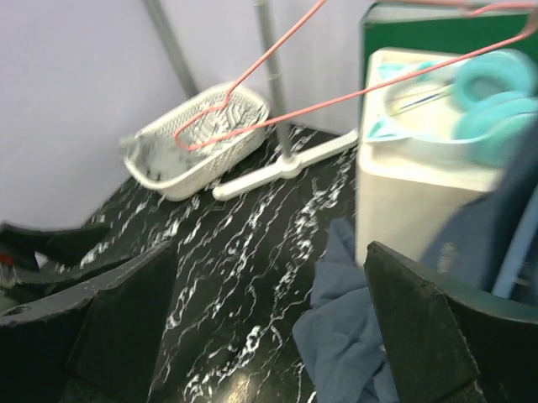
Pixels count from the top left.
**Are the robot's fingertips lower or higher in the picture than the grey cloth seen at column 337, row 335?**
higher

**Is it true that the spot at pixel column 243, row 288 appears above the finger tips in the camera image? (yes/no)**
no

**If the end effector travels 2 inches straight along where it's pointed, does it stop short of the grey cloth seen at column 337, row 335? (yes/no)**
yes

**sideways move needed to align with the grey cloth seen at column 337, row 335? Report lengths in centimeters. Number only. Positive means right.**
9.9

